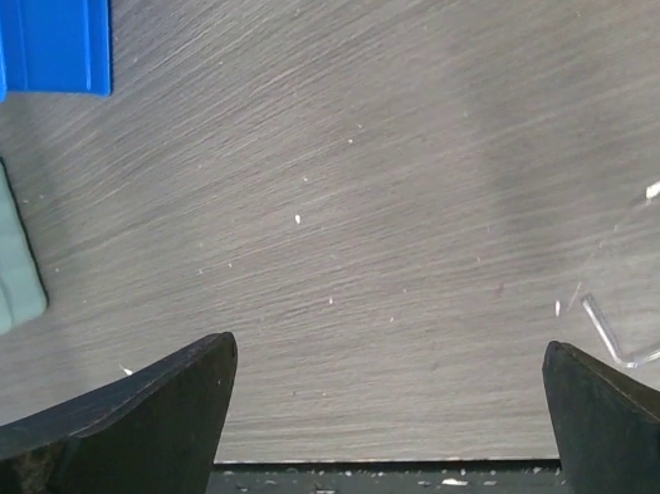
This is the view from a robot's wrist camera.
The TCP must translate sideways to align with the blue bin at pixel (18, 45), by 0.253 metres to the left.
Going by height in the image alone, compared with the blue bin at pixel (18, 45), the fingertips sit lower.
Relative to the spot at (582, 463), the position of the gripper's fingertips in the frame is higher.
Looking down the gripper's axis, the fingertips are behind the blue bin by 0.275 metres.
